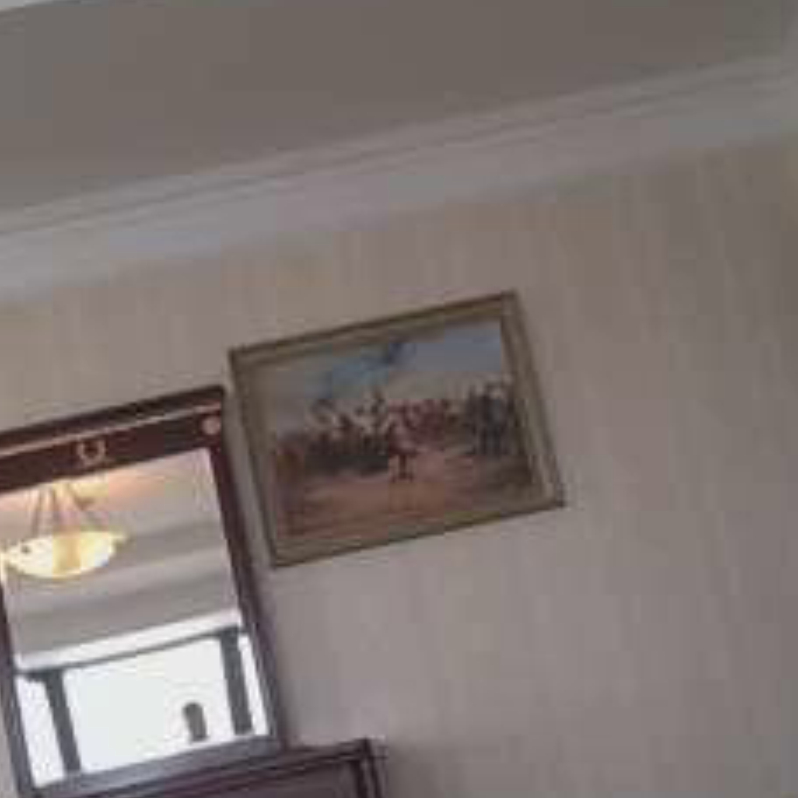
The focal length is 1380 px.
1. Give me the width of the framed painting @ (397, 428), please. Answer in a sentence.
The estimated width of the framed painting @ (397, 428) is 0.8 m.
2. Depth reading at the framed painting @ (397, 428)? Answer in a sentence.
The estimated depth of the framed painting @ (397, 428) from the camera is 3.6 m.
